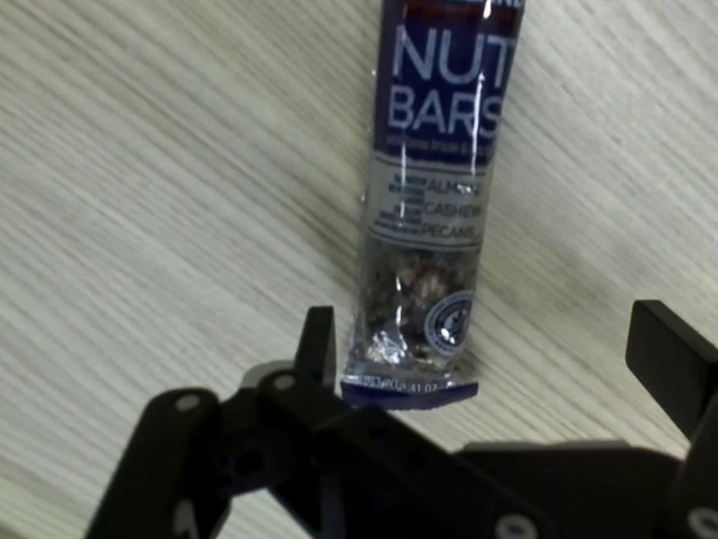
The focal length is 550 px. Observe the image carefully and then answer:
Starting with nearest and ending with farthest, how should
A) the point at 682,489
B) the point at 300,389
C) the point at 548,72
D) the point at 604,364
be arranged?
the point at 682,489 < the point at 300,389 < the point at 548,72 < the point at 604,364

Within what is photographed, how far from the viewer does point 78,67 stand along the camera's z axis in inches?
6.09

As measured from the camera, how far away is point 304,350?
0.13 m

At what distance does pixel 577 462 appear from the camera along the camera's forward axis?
0.307 feet

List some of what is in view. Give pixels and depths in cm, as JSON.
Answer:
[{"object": "pale wooden table", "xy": [82, 224], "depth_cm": 17.1}]

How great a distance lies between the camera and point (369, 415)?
0.320 feet

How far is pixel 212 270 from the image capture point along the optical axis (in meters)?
0.17

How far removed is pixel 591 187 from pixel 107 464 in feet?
0.63

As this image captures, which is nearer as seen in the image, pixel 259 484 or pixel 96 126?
pixel 259 484

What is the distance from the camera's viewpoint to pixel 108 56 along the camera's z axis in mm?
153

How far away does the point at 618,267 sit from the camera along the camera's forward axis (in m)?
0.17

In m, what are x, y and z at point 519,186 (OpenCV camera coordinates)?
(0.048, -0.025, 0.163)

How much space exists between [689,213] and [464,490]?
0.13 metres

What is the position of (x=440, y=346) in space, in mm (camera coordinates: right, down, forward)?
(24, 22, 159)

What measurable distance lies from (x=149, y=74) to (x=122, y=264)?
0.193ft

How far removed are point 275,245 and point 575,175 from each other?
0.09m

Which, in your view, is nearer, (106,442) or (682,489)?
(682,489)

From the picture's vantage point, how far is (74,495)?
209 mm
